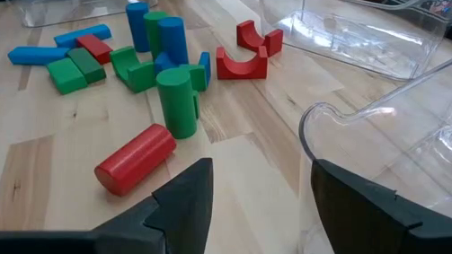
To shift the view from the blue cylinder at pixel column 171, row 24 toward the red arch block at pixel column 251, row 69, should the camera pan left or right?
right
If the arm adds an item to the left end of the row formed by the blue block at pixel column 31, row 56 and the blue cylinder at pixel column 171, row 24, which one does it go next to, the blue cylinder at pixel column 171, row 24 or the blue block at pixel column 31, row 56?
the blue block
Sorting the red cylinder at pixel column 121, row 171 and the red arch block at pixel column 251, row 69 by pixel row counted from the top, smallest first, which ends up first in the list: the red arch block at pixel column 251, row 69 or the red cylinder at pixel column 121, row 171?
the red arch block
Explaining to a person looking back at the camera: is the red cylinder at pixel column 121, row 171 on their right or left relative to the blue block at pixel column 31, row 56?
left
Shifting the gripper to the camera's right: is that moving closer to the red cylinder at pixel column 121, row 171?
no
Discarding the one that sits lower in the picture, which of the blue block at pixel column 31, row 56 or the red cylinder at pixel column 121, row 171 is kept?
the blue block
